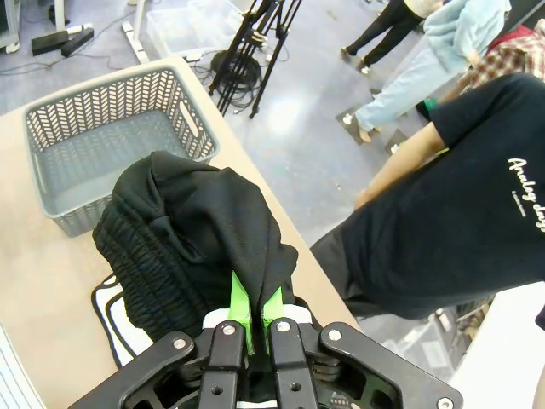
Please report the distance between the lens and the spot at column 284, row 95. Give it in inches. 82.6 inches
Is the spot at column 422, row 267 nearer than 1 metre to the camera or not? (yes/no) Yes
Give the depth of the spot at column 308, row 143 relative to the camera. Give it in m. 2.001 metres
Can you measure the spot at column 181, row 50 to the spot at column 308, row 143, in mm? 1071 millimetres
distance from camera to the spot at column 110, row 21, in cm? 178.3 centimetres
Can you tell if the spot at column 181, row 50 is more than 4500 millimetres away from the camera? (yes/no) No
